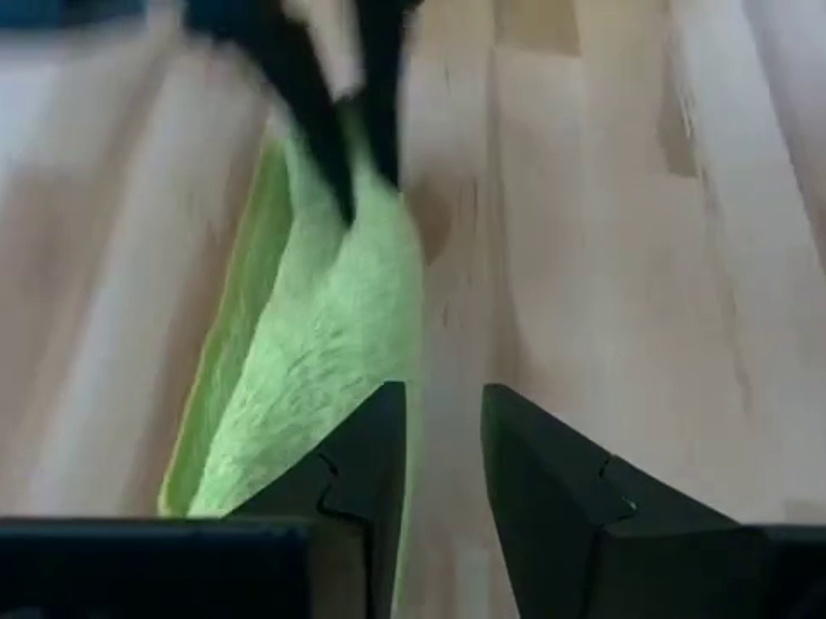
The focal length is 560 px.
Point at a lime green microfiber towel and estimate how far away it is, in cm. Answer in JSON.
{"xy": [315, 332], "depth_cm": 17.4}
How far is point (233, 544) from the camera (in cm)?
3.4
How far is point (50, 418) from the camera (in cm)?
15.8
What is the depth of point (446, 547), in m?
0.16
